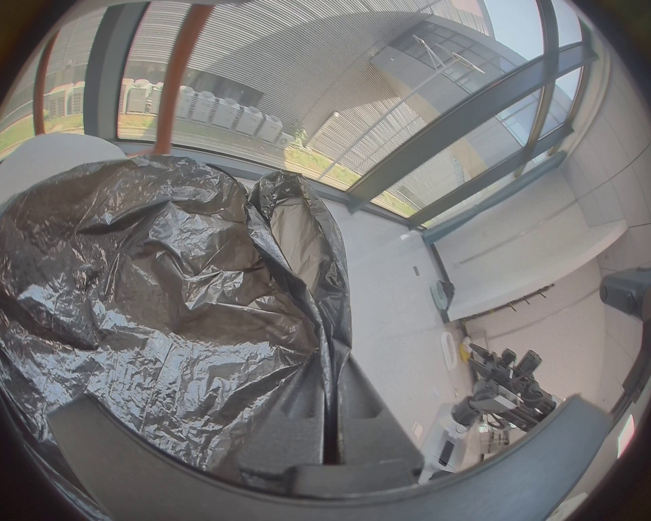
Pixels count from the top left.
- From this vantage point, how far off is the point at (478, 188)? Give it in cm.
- 159.1 cm.
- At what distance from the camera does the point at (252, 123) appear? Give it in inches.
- 23.5 in.
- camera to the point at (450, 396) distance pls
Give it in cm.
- 145.1 cm.
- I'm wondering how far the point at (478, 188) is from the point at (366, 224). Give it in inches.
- 62.3 in.
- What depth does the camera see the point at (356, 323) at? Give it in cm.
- 91.5 cm.
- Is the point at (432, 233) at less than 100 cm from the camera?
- No.
